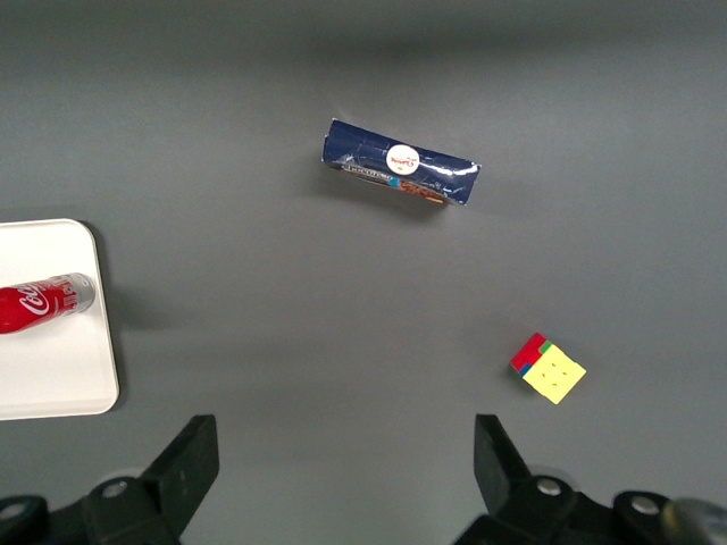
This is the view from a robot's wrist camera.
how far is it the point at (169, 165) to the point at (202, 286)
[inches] approximately 6.3 in
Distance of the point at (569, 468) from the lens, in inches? approximately 24.0 in
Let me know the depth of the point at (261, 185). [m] approximately 0.558 m
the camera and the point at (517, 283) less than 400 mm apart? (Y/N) N
